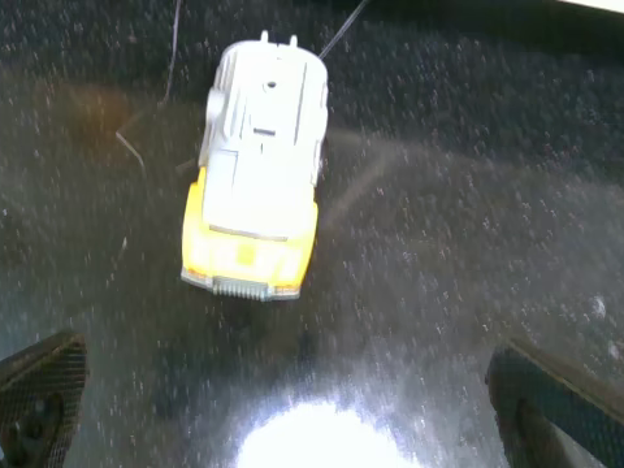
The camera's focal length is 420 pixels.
Prompt: Find the distance between the truck at pixel (252, 176) and the camera.
Response: Approximately 15.6 centimetres.

Prompt: I want to know how far point (241, 284) is from the camera.
Response: I'd estimate 18.0 centimetres.

Prompt: Work out how far point (588, 328) is from the camera's viewpoint.
Response: That's 24.6 centimetres.

Prompt: i need the depth for point (78, 286)
Response: 20.0 centimetres, roughly.

